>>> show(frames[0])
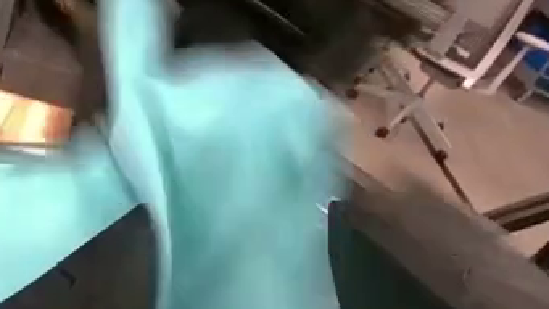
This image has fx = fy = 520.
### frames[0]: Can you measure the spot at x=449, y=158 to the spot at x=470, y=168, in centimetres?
14 centimeters.

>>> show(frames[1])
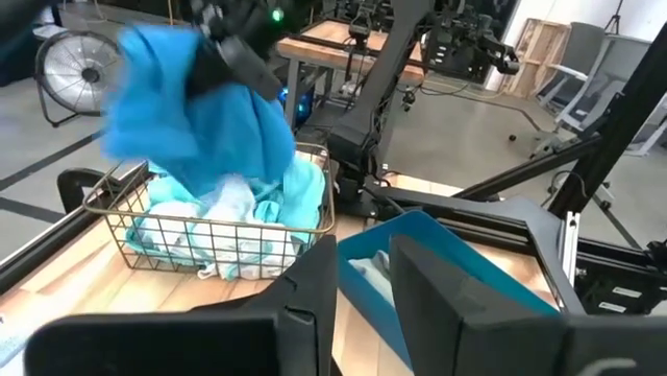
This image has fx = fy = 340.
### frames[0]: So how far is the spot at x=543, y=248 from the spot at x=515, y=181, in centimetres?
303 centimeters.

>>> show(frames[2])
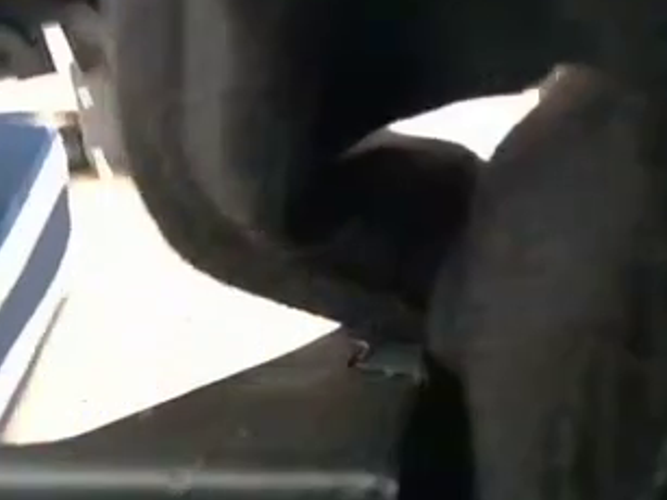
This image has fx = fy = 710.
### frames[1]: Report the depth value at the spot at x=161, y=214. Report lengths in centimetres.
39 centimeters.

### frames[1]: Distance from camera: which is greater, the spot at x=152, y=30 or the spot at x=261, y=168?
The spot at x=261, y=168.

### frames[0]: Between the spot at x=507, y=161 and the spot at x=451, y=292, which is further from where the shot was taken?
The spot at x=507, y=161.

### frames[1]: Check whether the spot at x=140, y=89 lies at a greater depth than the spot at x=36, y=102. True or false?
False.

